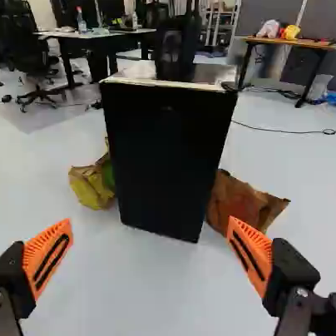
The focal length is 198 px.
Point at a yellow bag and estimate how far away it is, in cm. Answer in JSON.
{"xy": [90, 186], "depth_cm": 121.3}
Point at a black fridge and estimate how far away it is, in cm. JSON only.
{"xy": [165, 156], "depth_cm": 78.4}
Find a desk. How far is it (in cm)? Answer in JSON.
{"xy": [307, 44], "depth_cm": 217.9}
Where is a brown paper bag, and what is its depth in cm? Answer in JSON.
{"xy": [246, 204], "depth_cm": 102.2}
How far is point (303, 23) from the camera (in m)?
2.44
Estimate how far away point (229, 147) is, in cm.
180.7
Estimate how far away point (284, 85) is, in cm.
293.4
